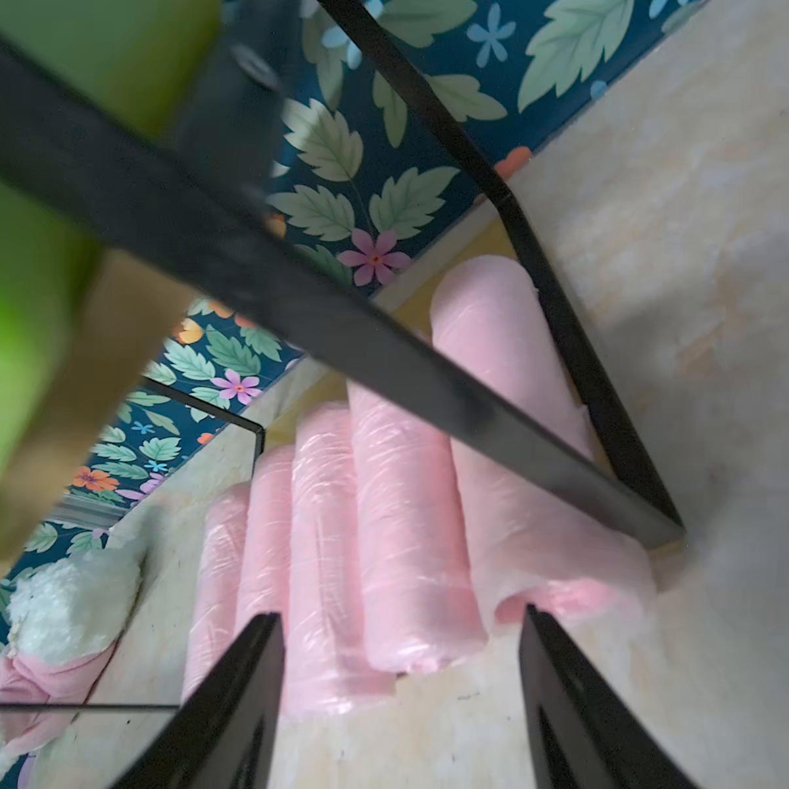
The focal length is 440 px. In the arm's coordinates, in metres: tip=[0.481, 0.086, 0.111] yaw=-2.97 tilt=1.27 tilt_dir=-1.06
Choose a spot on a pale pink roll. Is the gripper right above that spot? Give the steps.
Pale pink roll: pixel (545, 557)
Where the gripper would land: (608, 681)
Offset right in the image ~ 0.018 m (measured in the arm's xy plane; from this camera angle, the point appears left of the landing spot)
Offset up in the image ~ 0.021 m
Image right, in the arm's axes = (cos(yaw), sin(yaw)) = (cos(-2.97), sin(-2.97)) = (-0.985, -0.171)
Image up, in the arm's axes = (-sin(yaw), cos(yaw)) = (0.171, -0.985)
Move = offset right * image right + offset up * image up = 0.018 * (-0.985, -0.171) + 0.021 * (0.171, -0.985) = (-0.014, -0.024) m
Target = tip + move = (0.481, 0.086) + (-0.014, -0.024) = (0.467, 0.062) m
Distance to move = sqrt((-0.014)**2 + (-0.024)**2) = 0.028 m
Lined up (within 0.02 m)? 0.028 >= 0.02, so no
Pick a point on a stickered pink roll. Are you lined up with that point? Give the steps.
Stickered pink roll: pixel (264, 568)
Where the gripper would land: (608, 681)
Offset right in the image ~ -0.141 m
Offset up in the image ~ 0.052 m
Image right, in the arm's axes = (cos(yaw), sin(yaw)) = (cos(-2.97), sin(-2.97)) = (-0.985, -0.171)
Image up, in the arm's axes = (-sin(yaw), cos(yaw)) = (0.171, -0.985)
Move = offset right * image right + offset up * image up = -0.141 * (-0.985, -0.171) + 0.052 * (0.171, -0.985) = (0.148, -0.027) m
Target = tip + move = (0.481, 0.086) + (0.148, -0.027) = (0.629, 0.059) m
Distance to move = sqrt(0.148**2 + (-0.027)**2) = 0.150 m
Lined up (within 0.02 m)? 0.150 >= 0.02, so no
